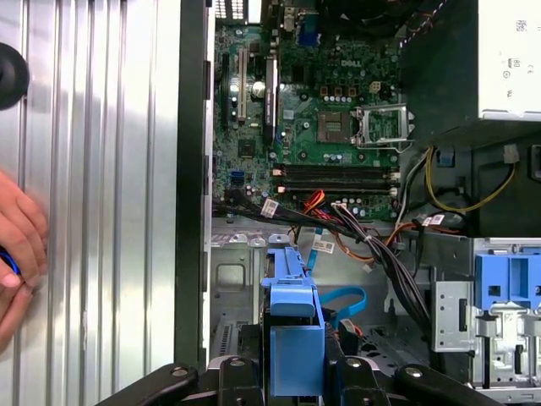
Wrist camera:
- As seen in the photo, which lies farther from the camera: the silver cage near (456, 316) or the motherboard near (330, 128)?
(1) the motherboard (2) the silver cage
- 1
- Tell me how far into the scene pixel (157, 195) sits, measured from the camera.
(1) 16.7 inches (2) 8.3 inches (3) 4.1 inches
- 1
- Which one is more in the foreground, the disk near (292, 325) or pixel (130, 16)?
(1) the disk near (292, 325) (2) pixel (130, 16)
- 1
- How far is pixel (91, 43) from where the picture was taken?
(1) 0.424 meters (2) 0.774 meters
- 1
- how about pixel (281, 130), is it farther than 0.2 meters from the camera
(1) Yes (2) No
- 1
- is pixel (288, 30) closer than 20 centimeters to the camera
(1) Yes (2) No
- 2
